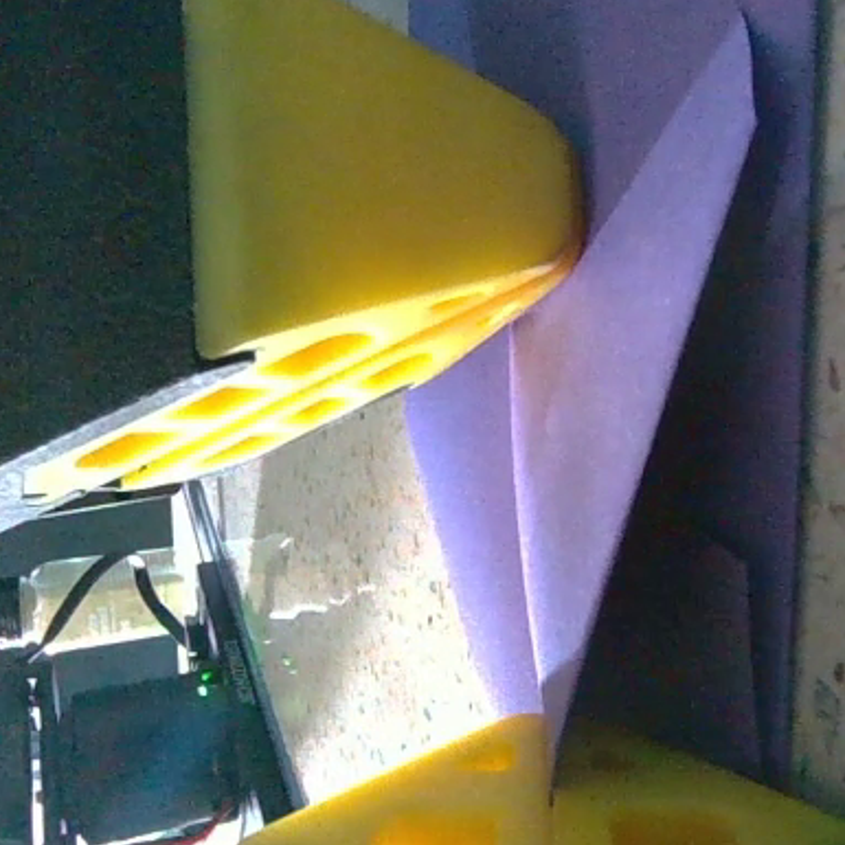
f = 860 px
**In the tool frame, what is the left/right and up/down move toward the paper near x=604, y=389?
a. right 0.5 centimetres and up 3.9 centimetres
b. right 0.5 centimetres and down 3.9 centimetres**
a

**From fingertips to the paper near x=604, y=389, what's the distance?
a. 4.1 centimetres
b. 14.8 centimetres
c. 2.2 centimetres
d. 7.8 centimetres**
a

